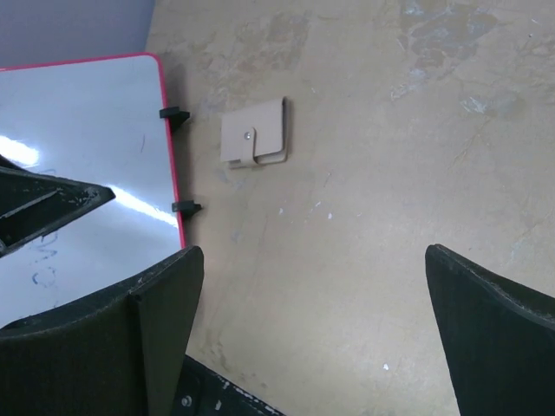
(1) Find the distance between the whiteboard at (64,130) and the camera.
[A] 42 in
[B] 23 in
Solution: B
(2) What's the depth of the spot at (346,252) in this frame?
[A] 9 in
[B] 5 in
[C] 3 in
[D] 16 in
Solution: D
(3) Let me know the depth of the spot at (375,68).
[A] 54 in
[B] 101 in
[C] 29 in
[D] 16 in
Solution: D
(4) For the spot at (352,267) and the spot at (87,218), which is farther from the camera?
[A] the spot at (352,267)
[B] the spot at (87,218)
Solution: B
(5) Depth reading at the spot at (149,113)?
[A] 11 in
[B] 51 in
[C] 23 in
Solution: C
(6) Which is at less depth: the spot at (355,178) or the spot at (33,367)?
[A] the spot at (33,367)
[B] the spot at (355,178)
Solution: A
